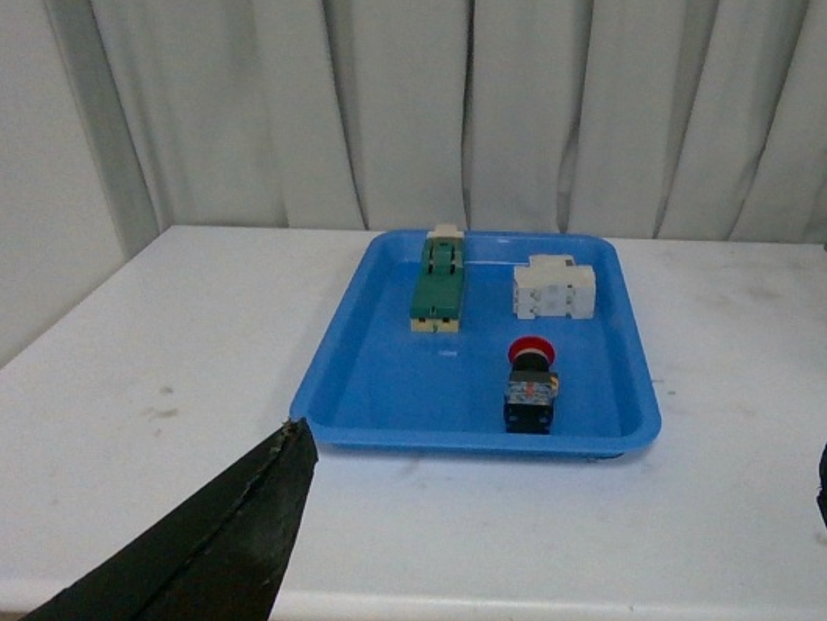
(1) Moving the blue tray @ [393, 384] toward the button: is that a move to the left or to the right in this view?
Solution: right
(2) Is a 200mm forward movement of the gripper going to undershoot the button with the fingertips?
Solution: yes
